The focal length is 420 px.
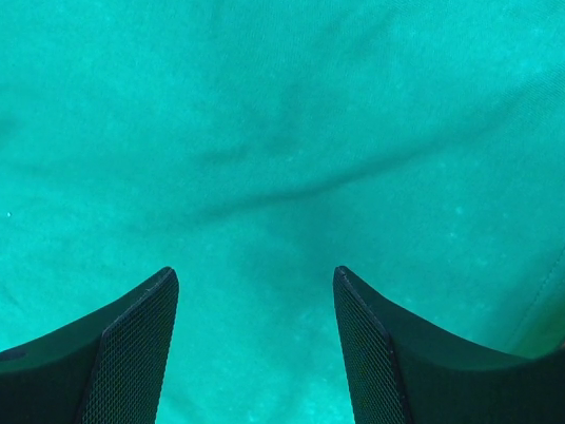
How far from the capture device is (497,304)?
0.192 metres

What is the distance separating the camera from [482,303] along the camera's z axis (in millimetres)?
192

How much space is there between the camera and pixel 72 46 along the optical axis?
181 millimetres

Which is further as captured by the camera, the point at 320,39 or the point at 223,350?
the point at 223,350

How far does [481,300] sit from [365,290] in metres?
0.103

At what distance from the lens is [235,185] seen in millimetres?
191

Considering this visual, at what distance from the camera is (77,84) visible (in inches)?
7.31

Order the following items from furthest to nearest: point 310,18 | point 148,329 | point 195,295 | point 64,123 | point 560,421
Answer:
1. point 195,295
2. point 64,123
3. point 310,18
4. point 148,329
5. point 560,421

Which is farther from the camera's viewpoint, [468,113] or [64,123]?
[64,123]

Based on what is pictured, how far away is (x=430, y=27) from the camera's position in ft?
0.525

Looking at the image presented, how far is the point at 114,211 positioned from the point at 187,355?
3.51 inches

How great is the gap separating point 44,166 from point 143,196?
2.09 inches

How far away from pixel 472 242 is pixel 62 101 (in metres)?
0.197

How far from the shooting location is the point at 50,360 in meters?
0.069

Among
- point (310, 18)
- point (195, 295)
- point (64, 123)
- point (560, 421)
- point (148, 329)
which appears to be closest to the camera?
point (560, 421)

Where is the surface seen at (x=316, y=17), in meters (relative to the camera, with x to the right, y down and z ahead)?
(0.013, -0.077, 0.165)

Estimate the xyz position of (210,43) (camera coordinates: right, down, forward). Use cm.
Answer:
(-3.0, -7.0, 17.3)

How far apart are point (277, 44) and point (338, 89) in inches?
1.21

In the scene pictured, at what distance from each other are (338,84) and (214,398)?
0.182 meters

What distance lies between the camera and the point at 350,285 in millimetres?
123

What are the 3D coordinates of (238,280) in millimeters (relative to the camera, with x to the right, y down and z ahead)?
(-22, 34, 207)

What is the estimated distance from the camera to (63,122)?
0.631 feet

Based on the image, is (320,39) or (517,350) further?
(517,350)
